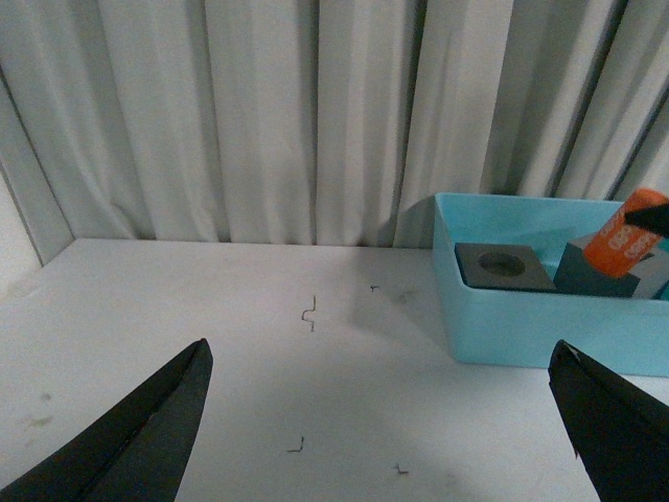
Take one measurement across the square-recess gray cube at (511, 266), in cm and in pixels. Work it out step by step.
Actual size ~ 9.3 cm
Edges: (459, 265), (544, 268)
Apparent size = sqrt((544 - 459)**2 + (268 - 265)**2) = 85 px
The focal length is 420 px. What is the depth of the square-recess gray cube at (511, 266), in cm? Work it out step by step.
Depth = focal length * actual size / apparent size = 420 * 9.3 / 85 = 46.0 cm
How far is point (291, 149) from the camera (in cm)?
57.0
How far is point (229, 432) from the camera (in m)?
0.378
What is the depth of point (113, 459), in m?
0.064
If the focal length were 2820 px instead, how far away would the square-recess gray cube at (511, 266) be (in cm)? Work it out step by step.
Depth = focal length * actual size / apparent size = 2820 * 9.3 / 85 = 308.5 cm
